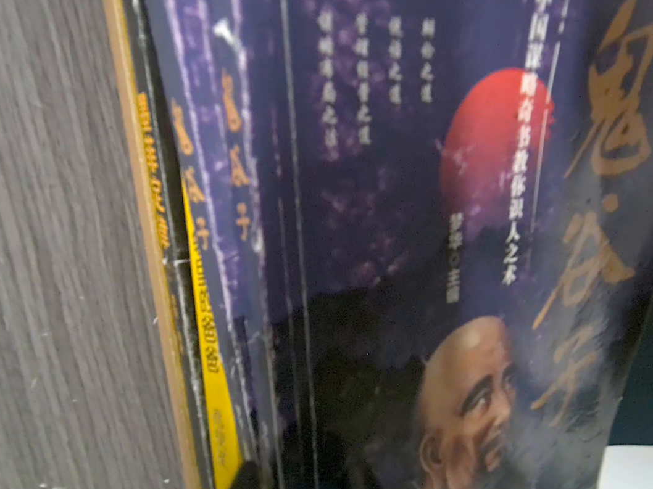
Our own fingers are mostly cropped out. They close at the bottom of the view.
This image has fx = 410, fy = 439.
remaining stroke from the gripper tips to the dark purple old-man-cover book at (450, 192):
16 millimeters
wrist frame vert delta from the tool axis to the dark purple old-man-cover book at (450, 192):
up by 60 millimeters
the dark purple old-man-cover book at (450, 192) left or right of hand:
right
